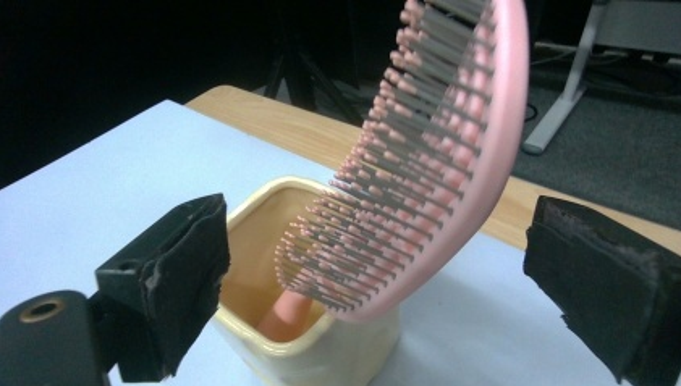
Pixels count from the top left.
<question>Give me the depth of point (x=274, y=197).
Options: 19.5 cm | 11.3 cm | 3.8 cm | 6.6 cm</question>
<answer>19.5 cm</answer>
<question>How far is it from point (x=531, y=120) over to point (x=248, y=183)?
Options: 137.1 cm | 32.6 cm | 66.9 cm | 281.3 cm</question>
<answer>137.1 cm</answer>
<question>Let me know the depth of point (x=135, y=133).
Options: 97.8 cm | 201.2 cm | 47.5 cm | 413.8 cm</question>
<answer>47.5 cm</answer>
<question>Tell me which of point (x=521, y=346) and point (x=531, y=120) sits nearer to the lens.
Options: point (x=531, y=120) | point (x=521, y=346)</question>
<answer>point (x=521, y=346)</answer>
